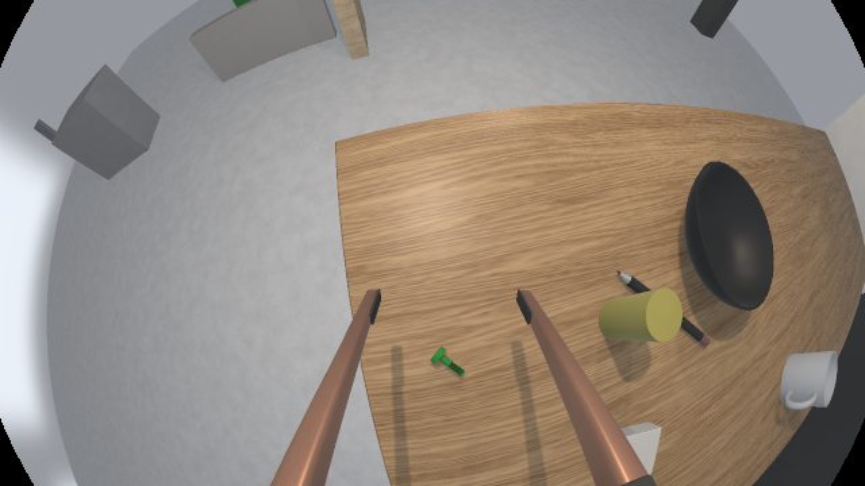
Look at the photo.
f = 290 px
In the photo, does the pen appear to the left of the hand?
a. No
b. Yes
a
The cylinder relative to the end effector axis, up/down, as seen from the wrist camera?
down 0.013 metres
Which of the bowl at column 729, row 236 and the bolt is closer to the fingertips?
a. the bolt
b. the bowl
a
